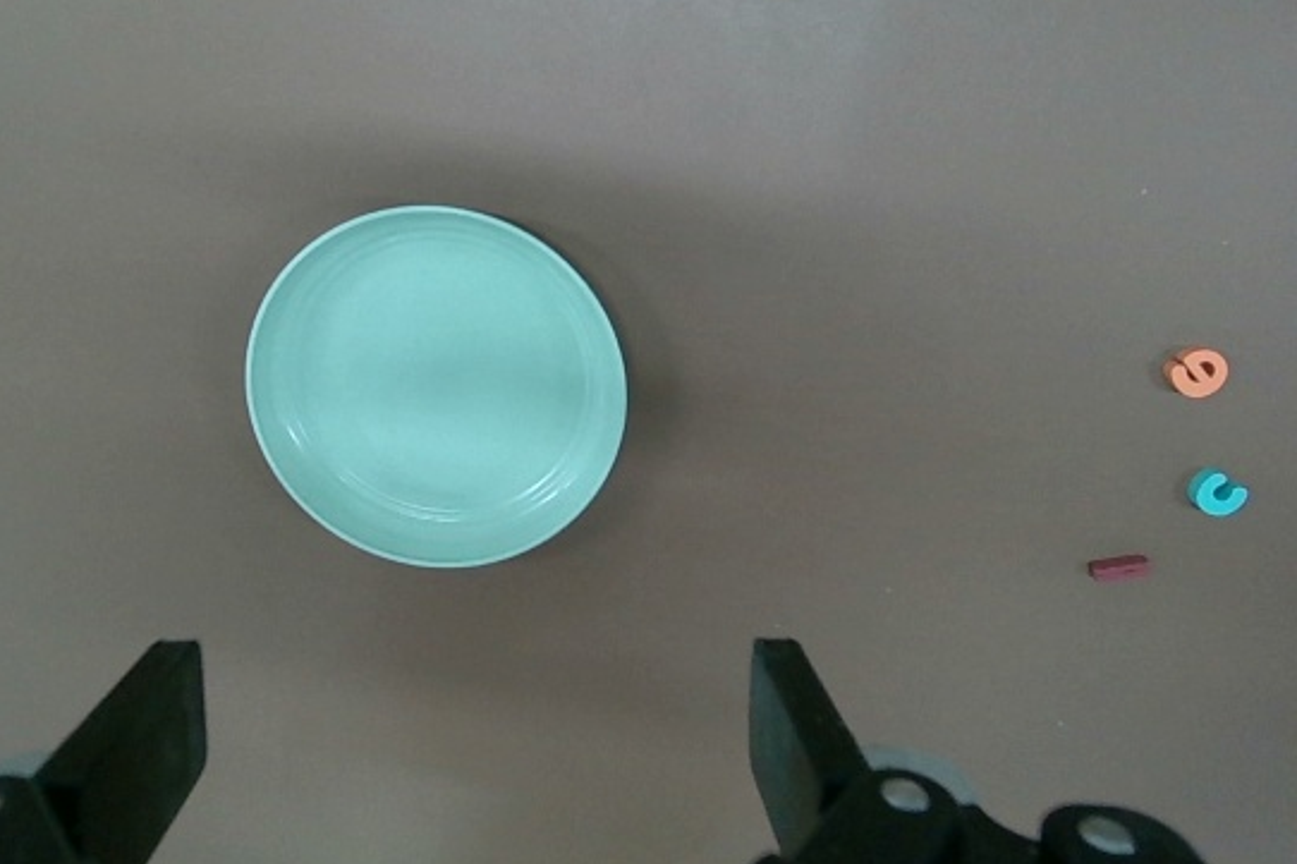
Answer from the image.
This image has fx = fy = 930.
The real-world width of the green plate is close to 0.194 m.
